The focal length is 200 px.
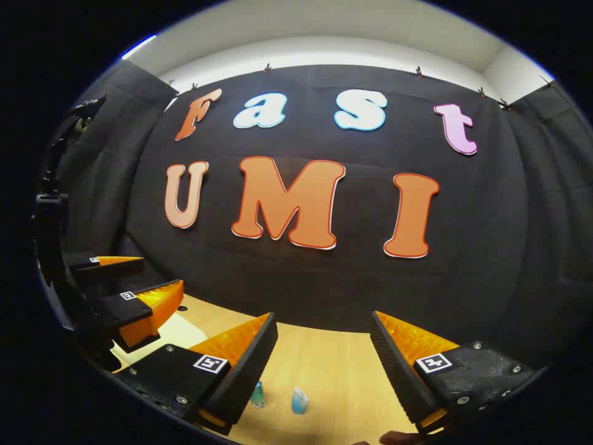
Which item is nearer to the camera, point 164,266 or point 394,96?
point 394,96

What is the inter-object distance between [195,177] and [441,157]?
0.92 m

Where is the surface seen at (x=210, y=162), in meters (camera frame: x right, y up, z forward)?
(-0.349, 0.269, 0.709)

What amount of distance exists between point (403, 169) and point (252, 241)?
0.56 metres

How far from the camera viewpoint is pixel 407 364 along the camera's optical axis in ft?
0.20

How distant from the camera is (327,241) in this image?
60.2 cm

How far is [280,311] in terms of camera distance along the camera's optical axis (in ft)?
2.25

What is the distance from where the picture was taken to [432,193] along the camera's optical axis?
20.56 inches

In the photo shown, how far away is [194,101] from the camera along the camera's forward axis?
0.81 m

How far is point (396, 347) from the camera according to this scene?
79 mm

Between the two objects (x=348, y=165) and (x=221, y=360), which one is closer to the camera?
(x=221, y=360)

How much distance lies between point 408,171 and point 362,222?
9.52 inches

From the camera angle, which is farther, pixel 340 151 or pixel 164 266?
pixel 164 266

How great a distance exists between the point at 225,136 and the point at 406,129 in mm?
683

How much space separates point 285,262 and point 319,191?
0.28m

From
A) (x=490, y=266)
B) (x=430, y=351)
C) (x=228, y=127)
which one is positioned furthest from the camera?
(x=228, y=127)

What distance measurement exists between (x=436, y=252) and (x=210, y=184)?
0.85 meters

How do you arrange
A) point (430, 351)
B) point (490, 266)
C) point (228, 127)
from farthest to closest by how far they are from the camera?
1. point (228, 127)
2. point (490, 266)
3. point (430, 351)

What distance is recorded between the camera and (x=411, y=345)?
0.254 ft

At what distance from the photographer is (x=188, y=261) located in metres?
0.74

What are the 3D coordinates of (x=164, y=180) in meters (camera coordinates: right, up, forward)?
(-0.636, 0.225, 0.774)

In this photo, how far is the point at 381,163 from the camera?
0.56 m

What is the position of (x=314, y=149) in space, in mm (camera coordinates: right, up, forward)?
(53, 271, 615)
